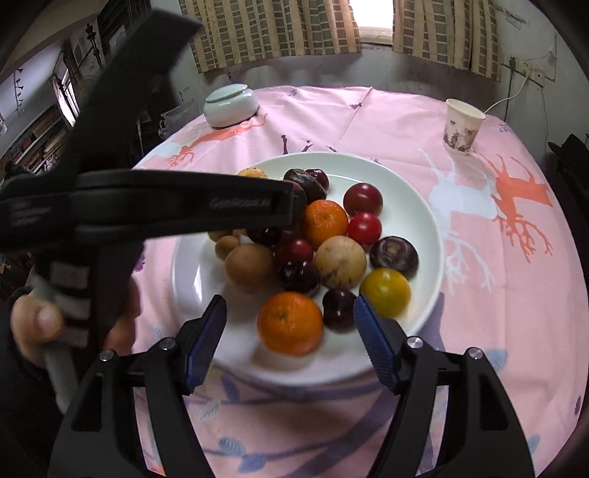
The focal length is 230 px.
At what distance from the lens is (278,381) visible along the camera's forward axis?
124 mm

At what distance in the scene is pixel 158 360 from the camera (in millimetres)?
61

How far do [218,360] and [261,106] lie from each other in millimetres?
571

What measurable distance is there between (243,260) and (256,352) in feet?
0.24

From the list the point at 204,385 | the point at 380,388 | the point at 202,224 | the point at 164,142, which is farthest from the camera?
the point at 164,142

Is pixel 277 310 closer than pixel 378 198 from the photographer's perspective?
Yes

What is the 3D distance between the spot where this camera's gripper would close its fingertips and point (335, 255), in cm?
5.4

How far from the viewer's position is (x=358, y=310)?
0.11 meters

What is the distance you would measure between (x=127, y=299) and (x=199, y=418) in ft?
0.41

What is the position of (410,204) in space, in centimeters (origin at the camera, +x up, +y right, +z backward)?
(3.6, 12.0, -20.5)

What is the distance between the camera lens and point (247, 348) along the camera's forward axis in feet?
0.53

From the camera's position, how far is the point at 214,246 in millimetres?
235

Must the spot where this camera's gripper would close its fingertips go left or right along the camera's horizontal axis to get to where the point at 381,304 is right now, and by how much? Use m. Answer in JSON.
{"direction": "right", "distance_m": 0.060}

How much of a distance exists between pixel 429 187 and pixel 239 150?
0.31 meters

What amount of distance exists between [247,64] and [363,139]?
42.06 inches

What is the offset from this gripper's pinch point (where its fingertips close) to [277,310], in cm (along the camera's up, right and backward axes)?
(-1.0, -1.1, -1.4)

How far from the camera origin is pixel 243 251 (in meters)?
0.18

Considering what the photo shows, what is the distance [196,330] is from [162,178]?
0.06 metres

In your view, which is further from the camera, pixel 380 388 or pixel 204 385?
pixel 204 385

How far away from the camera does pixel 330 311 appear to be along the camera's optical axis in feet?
0.50

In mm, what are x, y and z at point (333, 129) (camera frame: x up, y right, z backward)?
(203, 77, -377)

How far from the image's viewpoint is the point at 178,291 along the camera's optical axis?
0.18m

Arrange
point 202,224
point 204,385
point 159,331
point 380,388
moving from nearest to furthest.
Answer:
point 202,224
point 380,388
point 204,385
point 159,331

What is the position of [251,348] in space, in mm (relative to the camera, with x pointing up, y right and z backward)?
(-85, -32, -161)

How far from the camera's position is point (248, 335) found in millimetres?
172

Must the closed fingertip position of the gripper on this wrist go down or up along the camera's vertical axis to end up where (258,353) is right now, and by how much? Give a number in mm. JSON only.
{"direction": "down", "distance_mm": 50}

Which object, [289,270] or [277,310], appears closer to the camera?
[277,310]
